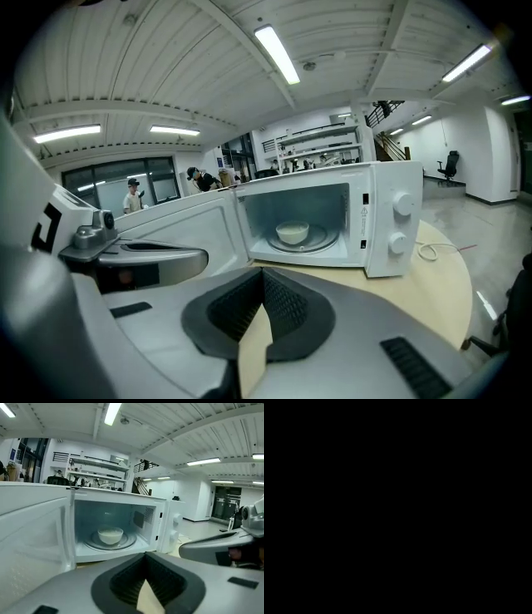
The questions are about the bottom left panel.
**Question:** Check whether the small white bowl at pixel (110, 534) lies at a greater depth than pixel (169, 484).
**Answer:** no

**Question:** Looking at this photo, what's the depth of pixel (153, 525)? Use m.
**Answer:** 0.385 metres

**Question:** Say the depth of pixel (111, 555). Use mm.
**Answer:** 329 millimetres

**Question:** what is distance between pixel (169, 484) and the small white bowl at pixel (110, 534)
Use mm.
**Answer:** 5679 millimetres

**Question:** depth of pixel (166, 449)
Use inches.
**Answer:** 120.6 inches

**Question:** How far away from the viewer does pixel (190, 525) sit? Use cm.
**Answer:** 373.0 centimetres

